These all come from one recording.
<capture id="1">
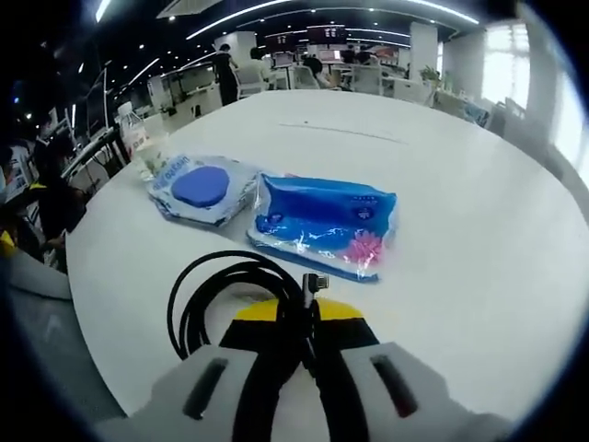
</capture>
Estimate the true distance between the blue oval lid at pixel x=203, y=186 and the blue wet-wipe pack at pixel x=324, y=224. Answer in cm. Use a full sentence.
The direct distance between the blue oval lid at pixel x=203, y=186 and the blue wet-wipe pack at pixel x=324, y=224 works out to 17.7 centimeters.

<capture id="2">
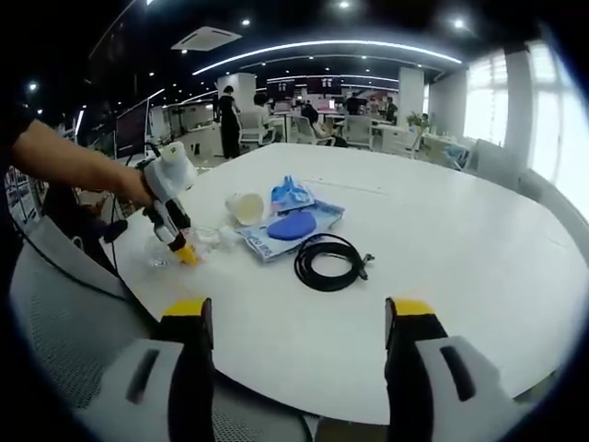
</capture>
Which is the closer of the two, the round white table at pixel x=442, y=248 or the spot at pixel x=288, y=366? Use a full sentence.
In this photo, of the round white table at pixel x=442, y=248 and the spot at pixel x=288, y=366, the one closer to the camera is the spot at pixel x=288, y=366.

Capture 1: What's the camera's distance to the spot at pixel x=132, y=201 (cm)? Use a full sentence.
By my estimate, the spot at pixel x=132, y=201 is 27.4 centimeters from the camera.

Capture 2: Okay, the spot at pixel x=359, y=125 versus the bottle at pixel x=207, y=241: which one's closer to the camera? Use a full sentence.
Of the spot at pixel x=359, y=125 and the bottle at pixel x=207, y=241, the camera is closer to the bottle at pixel x=207, y=241.

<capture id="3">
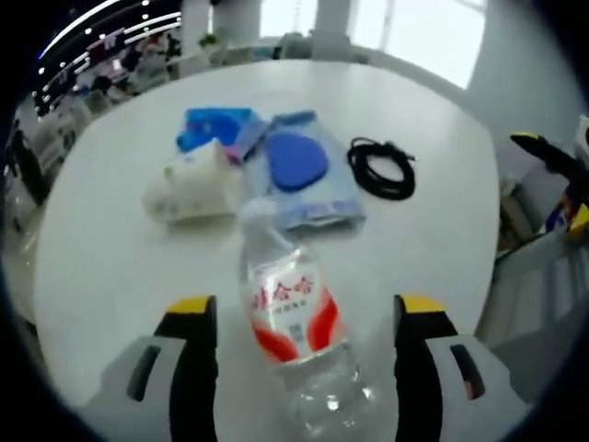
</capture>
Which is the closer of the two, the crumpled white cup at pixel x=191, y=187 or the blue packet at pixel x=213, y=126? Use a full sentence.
Looking at the crumpled white cup at pixel x=191, y=187 and the blue packet at pixel x=213, y=126, what sits nearer the lens is the crumpled white cup.

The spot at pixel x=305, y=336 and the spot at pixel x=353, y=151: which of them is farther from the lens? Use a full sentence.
Between the spot at pixel x=305, y=336 and the spot at pixel x=353, y=151, the one lying at greater depth is the spot at pixel x=353, y=151.

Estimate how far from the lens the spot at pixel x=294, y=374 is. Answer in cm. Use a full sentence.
The picture puts the spot at pixel x=294, y=374 at a depth of 10.5 centimeters.

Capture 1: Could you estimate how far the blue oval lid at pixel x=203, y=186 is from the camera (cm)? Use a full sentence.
The estimated depth of the blue oval lid at pixel x=203, y=186 from the camera is 24.7 centimeters.

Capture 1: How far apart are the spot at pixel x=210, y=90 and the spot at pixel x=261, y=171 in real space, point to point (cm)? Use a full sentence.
Measured in 3D, the distance from the spot at pixel x=210, y=90 to the spot at pixel x=261, y=171 is 448.1 centimeters.

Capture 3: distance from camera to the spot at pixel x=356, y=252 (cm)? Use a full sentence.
Seen from the camera, the spot at pixel x=356, y=252 lies at a depth of 17.4 centimeters.

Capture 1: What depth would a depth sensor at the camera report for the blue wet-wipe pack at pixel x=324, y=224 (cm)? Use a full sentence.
Seen from the camera, the blue wet-wipe pack at pixel x=324, y=224 lies at a depth of 18.0 centimeters.

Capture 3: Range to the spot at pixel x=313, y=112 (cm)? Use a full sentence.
The range from the camera to the spot at pixel x=313, y=112 is 29.1 centimeters.

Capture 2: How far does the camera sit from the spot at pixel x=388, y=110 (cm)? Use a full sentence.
The distance between the lens and the spot at pixel x=388, y=110 is 455.9 centimeters.

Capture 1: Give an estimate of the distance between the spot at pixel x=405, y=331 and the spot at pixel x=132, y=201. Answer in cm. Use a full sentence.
From the spot at pixel x=405, y=331 to the spot at pixel x=132, y=201 it is 44.9 centimeters.

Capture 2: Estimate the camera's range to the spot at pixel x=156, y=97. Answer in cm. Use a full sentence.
The depth of the spot at pixel x=156, y=97 is 390.9 centimeters.

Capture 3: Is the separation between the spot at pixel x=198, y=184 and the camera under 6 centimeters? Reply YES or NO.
NO

